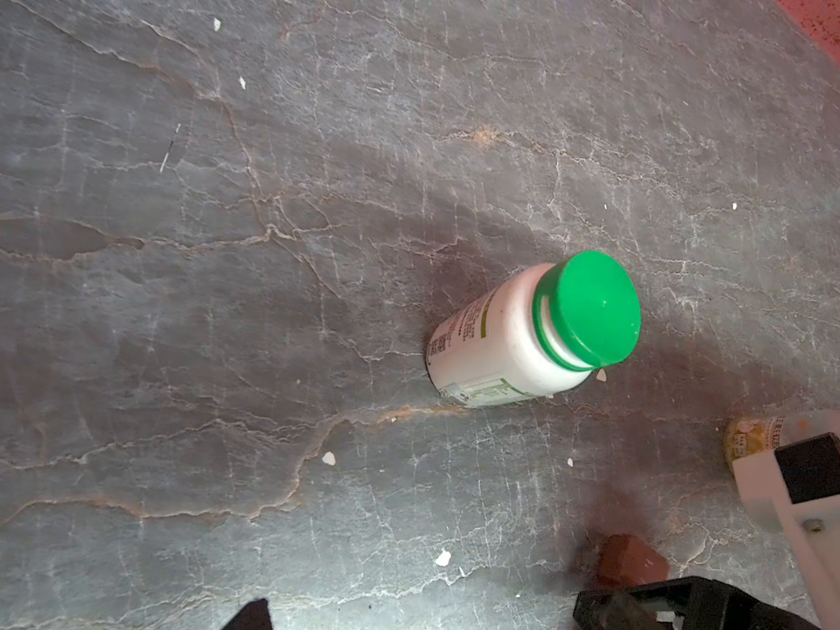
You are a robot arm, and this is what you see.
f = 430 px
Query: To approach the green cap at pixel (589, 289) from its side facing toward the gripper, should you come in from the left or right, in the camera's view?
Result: left
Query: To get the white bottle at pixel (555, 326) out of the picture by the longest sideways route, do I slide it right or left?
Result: left
